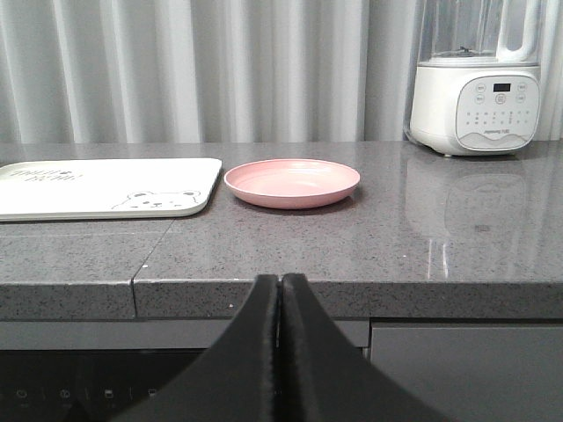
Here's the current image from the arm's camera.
At what distance from the camera does the surface at (374,100) appear (cm)? Just the number.
103.4
From the camera, how far is the surface at (469,60) (cm)? Just the number.
77.6
Is the surface at (62,301) further back in the scene than the surface at (518,211)? Return a boolean.
False
How far from the camera would you say the surface at (154,15) is (cm)? Just the number.
96.6
Looking at this photo, is the surface at (26,325) or the surface at (214,351) farther from where the picture was taken?
surface at (26,325)
Distance from the surface at (26,325) to the surface at (214,351) (cm)? Just the number.
44.2
